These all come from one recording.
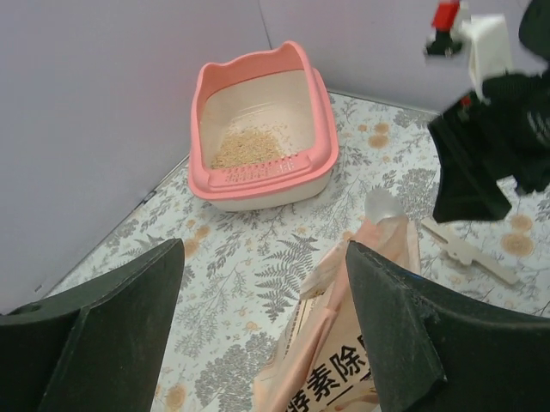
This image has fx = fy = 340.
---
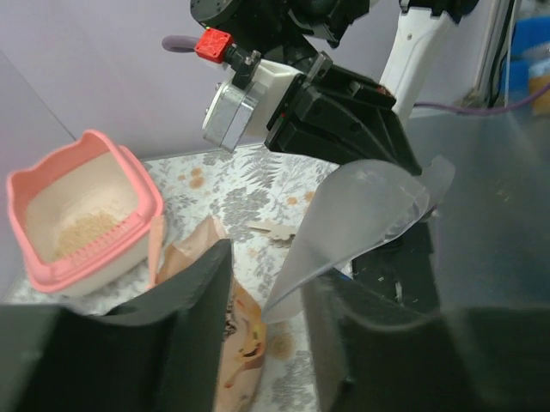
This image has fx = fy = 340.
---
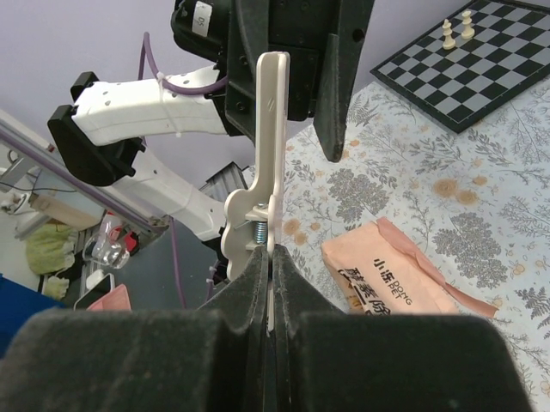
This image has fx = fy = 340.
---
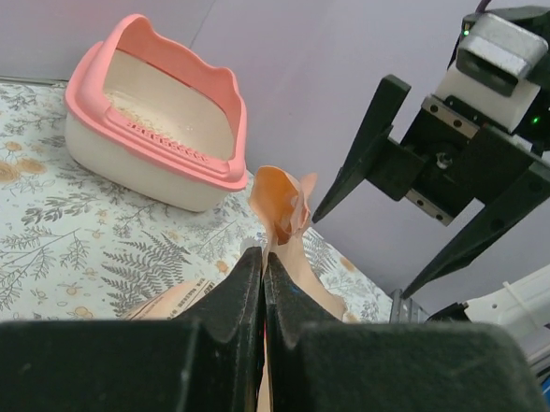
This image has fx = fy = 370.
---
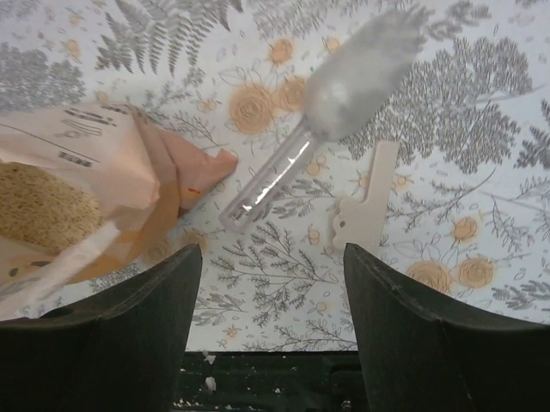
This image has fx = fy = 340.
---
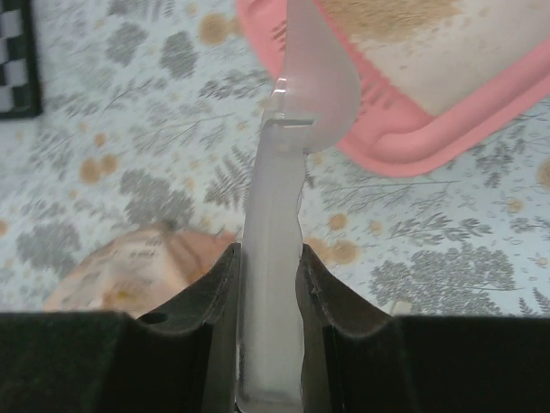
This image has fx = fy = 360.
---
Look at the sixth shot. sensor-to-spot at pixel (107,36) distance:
50.4 centimeters.
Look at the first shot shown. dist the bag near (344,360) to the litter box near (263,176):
35.3 centimeters.
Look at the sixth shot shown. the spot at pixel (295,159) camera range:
15.1 centimeters.
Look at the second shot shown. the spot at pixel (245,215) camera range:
69.4 centimeters.
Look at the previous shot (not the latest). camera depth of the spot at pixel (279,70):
29.7 centimeters.
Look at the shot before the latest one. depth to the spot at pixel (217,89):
31.0 centimeters.
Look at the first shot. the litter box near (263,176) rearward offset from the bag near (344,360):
29.7 centimeters.
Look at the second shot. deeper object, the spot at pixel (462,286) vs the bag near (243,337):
The spot at pixel (462,286).
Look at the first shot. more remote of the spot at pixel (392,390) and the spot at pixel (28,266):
The spot at pixel (28,266).
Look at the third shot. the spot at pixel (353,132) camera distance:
78.1 centimeters.
